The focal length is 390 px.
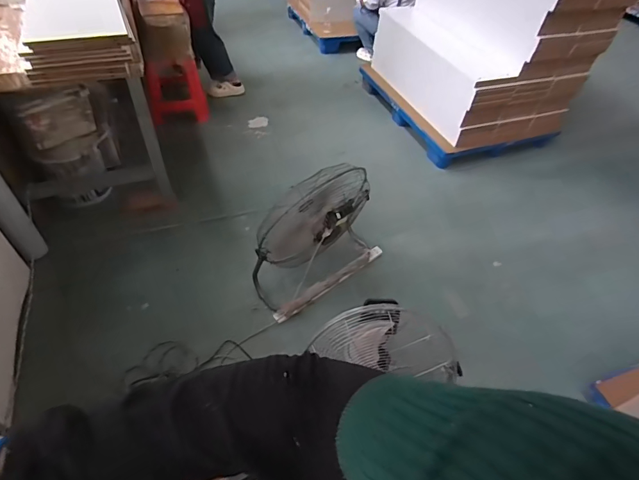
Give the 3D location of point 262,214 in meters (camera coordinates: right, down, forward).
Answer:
(-0.263, -0.120, 1.794)

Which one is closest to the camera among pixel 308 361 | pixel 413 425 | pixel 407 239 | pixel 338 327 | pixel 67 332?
pixel 413 425

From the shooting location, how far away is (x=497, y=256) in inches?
72.46

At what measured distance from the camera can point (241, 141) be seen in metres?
2.315

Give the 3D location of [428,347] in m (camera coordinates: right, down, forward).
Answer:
(0.345, 0.340, 1.234)

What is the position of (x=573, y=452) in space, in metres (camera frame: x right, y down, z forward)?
(0.127, 0.106, 0.195)

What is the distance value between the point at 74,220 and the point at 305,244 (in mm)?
1035

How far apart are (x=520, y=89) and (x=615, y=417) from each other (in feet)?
7.328

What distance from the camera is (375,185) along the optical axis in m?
2.052

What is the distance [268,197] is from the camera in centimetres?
235.3

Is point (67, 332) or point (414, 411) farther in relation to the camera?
point (67, 332)

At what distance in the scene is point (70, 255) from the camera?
1.588 metres

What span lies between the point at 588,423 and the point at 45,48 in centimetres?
143.3

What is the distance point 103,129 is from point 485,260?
76.36 inches

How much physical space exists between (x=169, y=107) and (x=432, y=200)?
1.472 meters

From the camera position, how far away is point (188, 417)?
26.9 centimetres

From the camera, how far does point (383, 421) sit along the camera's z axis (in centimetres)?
23.1

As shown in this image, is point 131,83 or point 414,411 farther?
point 131,83

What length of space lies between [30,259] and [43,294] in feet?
0.518

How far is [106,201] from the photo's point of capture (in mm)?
1745

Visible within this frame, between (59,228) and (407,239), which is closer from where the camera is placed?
(59,228)

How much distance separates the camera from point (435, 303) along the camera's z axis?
1.900 meters

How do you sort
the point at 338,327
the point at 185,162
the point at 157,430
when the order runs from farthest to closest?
1. the point at 185,162
2. the point at 338,327
3. the point at 157,430
